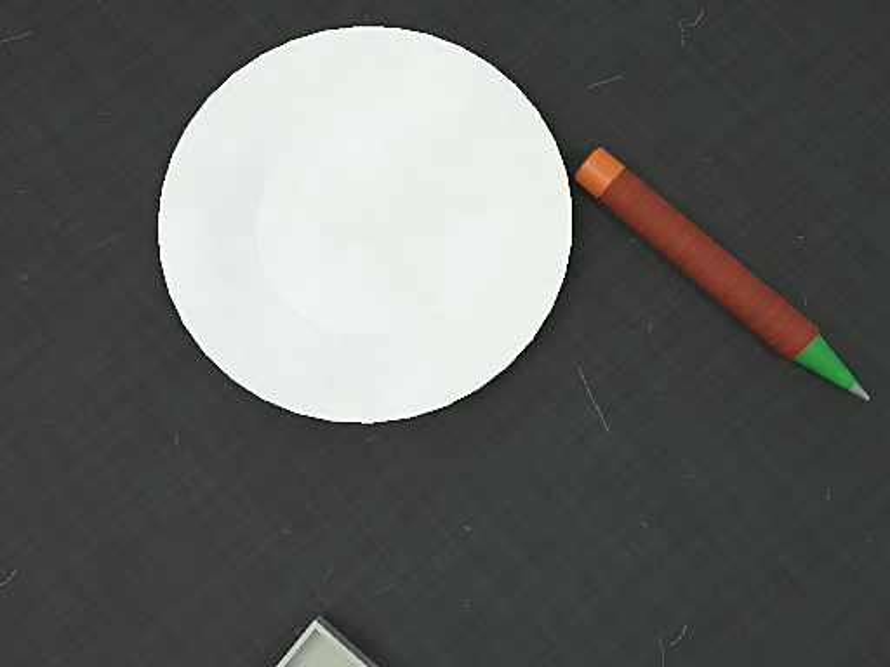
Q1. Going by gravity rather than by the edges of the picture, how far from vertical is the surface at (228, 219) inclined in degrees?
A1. 66

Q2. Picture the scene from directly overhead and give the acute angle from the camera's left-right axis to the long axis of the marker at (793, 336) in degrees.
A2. 43

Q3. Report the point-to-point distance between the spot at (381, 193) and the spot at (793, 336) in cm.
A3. 17.8

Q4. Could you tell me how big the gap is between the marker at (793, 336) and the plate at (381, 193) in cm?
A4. 0.7

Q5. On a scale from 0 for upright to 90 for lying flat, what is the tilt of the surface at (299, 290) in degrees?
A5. 90

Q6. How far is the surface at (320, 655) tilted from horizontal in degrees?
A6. 0

